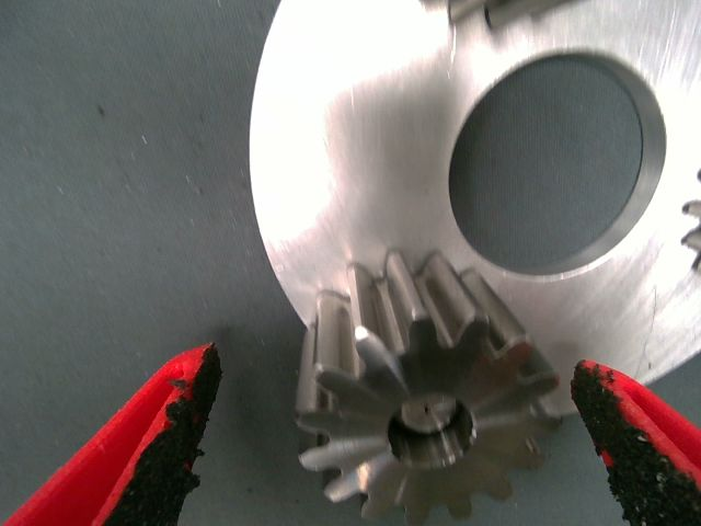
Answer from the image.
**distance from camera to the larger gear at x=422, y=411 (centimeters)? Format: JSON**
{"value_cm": 8.5}

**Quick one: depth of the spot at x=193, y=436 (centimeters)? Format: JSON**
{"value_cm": 8.0}

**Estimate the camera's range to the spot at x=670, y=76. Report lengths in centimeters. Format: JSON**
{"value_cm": 9.3}

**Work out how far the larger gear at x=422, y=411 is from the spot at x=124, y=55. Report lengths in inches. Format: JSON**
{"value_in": 3.8}

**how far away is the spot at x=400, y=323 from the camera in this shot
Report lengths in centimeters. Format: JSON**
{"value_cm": 7.8}

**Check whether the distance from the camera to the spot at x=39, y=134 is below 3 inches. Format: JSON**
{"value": false}

